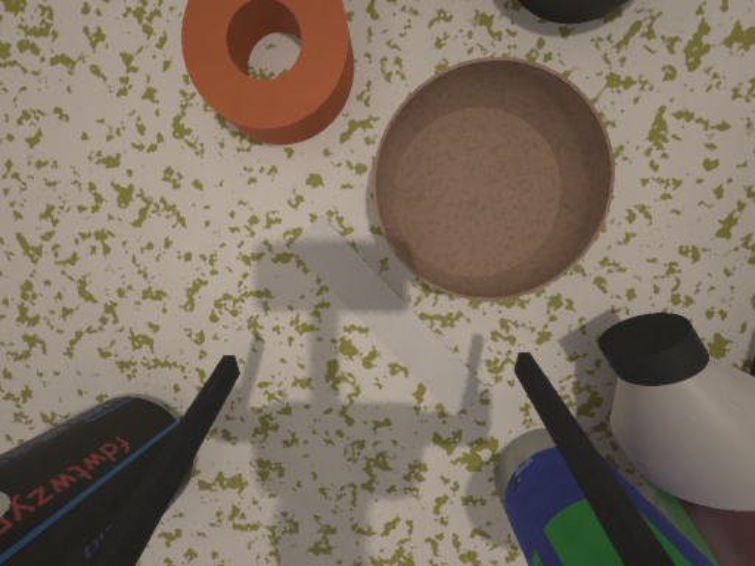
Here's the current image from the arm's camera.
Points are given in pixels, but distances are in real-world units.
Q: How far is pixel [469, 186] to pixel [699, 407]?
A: roughly 0.12 m
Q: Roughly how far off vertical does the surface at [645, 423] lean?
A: roughly 16°
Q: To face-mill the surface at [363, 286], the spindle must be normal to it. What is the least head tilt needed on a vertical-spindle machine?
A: roughly 0°
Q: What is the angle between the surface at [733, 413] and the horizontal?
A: roughly 31°
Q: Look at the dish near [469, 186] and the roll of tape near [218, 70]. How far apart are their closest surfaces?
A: roughly 0.03 m
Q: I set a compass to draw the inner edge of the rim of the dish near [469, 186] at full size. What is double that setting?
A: roughly 0.09 m
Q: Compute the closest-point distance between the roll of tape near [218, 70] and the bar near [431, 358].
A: roughly 0.04 m
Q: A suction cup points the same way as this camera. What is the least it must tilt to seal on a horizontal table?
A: roughly 6°
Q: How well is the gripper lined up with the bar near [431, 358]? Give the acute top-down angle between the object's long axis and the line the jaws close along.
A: roughly 47°
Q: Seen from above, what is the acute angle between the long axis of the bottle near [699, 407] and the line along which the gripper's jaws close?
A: roughly 57°
